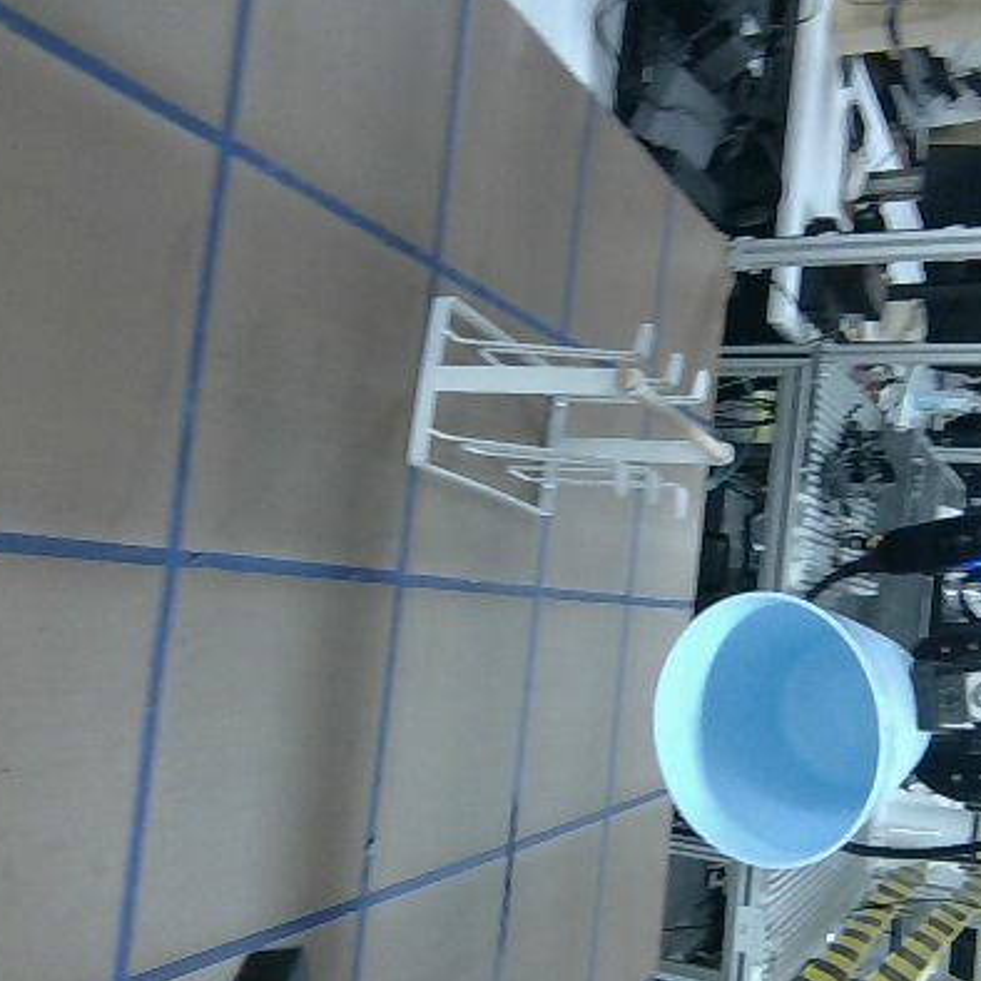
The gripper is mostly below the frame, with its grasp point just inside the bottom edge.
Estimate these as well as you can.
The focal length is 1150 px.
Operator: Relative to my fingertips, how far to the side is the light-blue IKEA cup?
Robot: Probably 6.5 cm right.
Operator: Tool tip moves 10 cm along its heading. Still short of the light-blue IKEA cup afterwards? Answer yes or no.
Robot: yes
